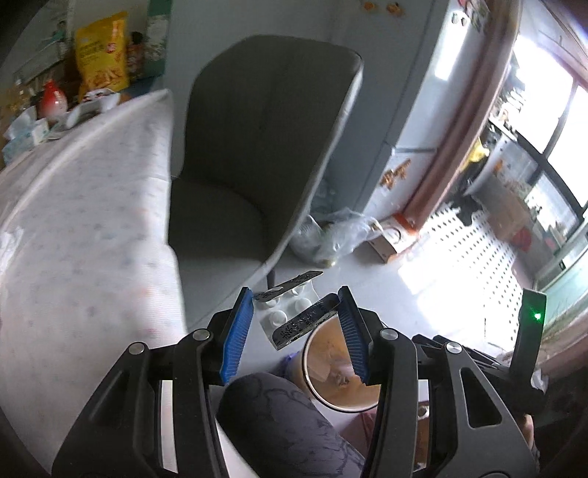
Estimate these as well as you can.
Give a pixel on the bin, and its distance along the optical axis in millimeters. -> (341, 371), 579 mm
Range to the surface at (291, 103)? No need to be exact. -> approx. 411 mm
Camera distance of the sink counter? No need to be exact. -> The camera can't see the sink counter from here.
